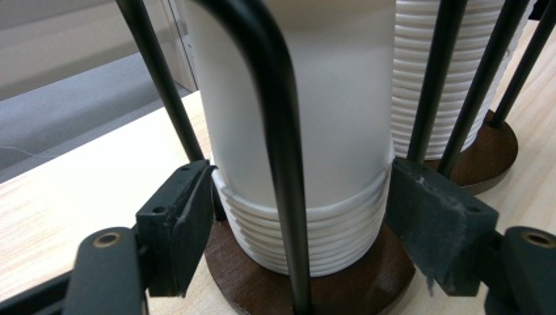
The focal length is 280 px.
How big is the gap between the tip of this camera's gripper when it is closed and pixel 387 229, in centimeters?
5.1

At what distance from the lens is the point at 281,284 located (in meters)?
0.12

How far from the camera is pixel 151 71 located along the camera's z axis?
91mm

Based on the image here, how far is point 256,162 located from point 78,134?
1.65 metres

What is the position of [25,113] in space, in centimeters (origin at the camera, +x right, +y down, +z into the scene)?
(-144.2, -25.0, 161.7)

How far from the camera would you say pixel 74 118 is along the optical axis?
4.972 ft

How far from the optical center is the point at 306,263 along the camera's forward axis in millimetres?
67

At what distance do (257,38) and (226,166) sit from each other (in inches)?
2.13

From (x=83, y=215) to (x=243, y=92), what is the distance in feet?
0.54

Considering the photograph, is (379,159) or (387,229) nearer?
(379,159)

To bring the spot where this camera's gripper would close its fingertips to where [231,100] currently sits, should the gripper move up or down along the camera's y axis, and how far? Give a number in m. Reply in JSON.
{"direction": "up", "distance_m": 0.020}

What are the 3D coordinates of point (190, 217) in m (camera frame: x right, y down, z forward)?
(-0.023, 0.016, 0.075)

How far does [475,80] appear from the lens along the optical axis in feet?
0.37

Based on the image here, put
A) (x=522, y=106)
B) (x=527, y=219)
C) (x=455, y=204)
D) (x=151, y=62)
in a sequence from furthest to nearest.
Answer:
(x=522, y=106) → (x=527, y=219) → (x=151, y=62) → (x=455, y=204)

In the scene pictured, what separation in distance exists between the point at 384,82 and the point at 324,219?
4.7cm

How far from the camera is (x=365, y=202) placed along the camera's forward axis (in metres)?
0.08

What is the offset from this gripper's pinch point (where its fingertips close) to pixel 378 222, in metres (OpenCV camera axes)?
(0.025, 0.016, -0.013)

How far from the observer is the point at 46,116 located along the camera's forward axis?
1573mm

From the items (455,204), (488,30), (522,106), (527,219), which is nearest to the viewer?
(455,204)

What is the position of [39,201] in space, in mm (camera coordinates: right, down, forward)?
(-157, 29, 186)

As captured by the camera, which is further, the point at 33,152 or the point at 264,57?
the point at 33,152

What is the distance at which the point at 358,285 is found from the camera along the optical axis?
11.4 centimetres

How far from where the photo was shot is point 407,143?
0.500ft

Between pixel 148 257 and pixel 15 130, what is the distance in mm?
1967

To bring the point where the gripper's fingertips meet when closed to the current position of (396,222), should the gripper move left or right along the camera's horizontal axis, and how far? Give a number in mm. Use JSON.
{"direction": "right", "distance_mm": 27}

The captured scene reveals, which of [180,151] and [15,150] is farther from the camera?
[15,150]

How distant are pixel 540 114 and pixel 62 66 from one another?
1.42 m
